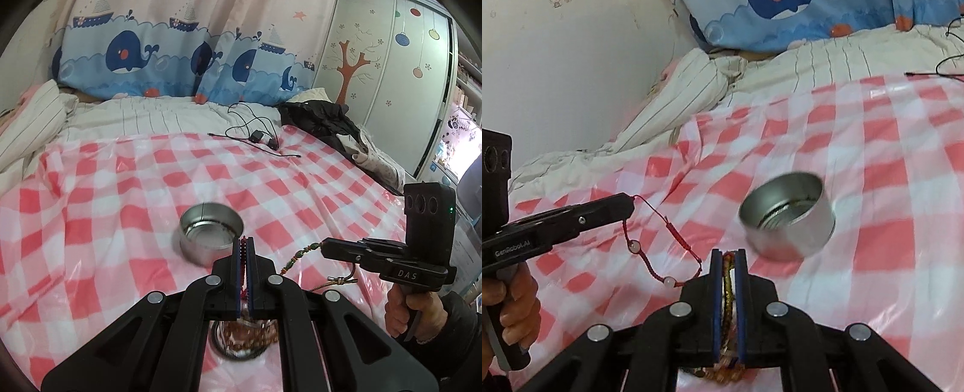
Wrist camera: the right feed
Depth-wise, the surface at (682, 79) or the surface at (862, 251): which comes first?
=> surface at (862, 251)
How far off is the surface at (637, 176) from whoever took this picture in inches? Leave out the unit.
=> 22.3
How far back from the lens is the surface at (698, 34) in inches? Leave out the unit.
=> 39.7
